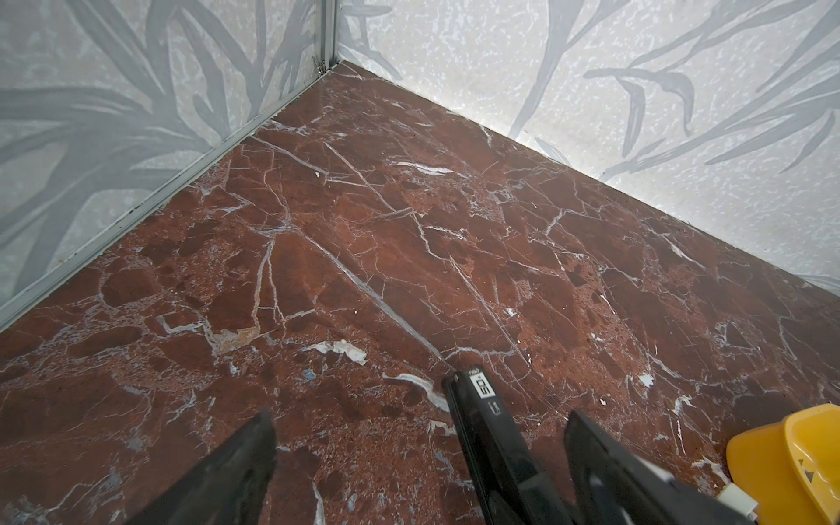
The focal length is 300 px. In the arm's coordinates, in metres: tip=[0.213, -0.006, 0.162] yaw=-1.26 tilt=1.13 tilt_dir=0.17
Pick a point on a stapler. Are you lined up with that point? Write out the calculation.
Stapler: pixel (481, 409)
Where the gripper would land, going straight down: (352, 469)
Offset right in the image ≈ 0.089 m
Offset up in the image ≈ 0.034 m
Image right, in the arm's axes = (cos(yaw), sin(yaw)) = (cos(-1.26), sin(-1.26)) = (0.306, -0.952)
Image up, in the arm's axes = (-sin(yaw), cos(yaw)) = (0.952, 0.306)
Move = offset right × image right + offset up × image up = 0.089 × (0.306, -0.952) + 0.034 × (0.952, 0.306) = (0.060, -0.074) m
Target = tip + move = (0.213, -0.006) + (0.060, -0.074) = (0.273, -0.080) m
Length of the move = √(0.060² + (-0.074)²) = 0.095 m
Lined up (within 0.02 m)? 0.095 ≥ 0.02, so no
